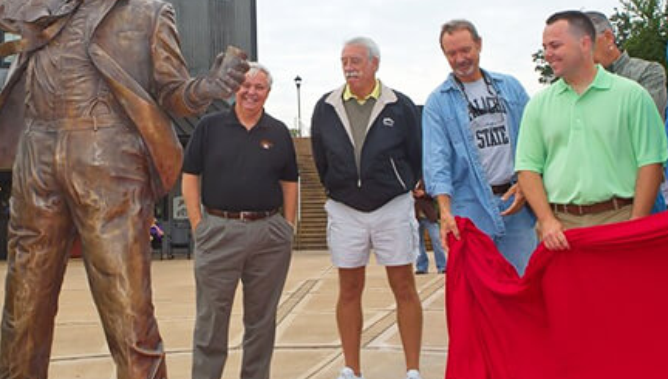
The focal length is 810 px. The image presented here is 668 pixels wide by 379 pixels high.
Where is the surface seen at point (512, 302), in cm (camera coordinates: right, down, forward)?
(82, 52, 389)

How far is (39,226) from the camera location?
11.1 ft

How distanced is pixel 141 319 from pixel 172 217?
17338 millimetres

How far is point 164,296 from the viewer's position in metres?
10.6

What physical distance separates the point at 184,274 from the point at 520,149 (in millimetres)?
10690

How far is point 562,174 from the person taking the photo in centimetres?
397

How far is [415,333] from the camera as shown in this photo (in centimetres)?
492

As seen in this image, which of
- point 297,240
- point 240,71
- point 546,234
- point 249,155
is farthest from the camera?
point 297,240

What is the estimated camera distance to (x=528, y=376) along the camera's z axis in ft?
12.4

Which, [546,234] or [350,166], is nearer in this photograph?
[546,234]

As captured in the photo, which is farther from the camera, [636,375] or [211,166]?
[211,166]

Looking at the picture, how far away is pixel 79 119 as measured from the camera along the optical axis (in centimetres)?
337

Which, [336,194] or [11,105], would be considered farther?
[336,194]

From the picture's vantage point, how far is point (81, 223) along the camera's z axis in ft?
11.0

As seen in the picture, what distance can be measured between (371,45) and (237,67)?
6.70 ft

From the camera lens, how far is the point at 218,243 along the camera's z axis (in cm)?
472

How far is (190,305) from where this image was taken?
958 cm

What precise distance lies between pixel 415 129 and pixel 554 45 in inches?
51.0

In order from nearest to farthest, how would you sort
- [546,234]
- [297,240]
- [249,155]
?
[546,234]
[249,155]
[297,240]

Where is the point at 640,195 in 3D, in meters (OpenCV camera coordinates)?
(1.38, 0.02, 3.82)

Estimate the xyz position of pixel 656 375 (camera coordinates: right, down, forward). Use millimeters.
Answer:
(1276, 734, 3404)

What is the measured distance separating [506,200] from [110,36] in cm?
242

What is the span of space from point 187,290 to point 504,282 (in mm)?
8058
